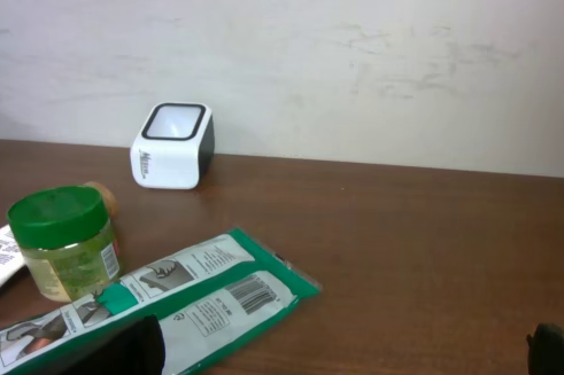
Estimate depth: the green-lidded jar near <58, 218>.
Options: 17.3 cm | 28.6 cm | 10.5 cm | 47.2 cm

28.6 cm

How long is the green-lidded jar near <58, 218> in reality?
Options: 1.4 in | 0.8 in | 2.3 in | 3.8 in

3.8 in

